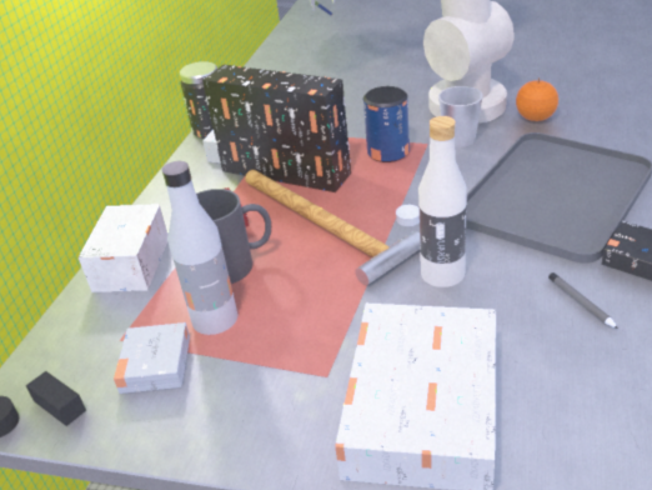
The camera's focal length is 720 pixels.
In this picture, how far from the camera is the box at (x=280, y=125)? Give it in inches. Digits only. 44.7
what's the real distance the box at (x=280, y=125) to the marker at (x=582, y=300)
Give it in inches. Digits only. 20.7
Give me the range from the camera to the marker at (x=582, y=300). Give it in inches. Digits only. 35.4
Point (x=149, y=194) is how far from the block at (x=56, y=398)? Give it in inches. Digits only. 18.2
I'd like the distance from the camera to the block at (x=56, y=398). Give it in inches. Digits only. 32.9
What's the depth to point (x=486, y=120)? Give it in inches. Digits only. 51.1
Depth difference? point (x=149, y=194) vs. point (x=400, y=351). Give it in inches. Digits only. 16.6
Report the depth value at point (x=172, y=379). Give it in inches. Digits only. 33.8
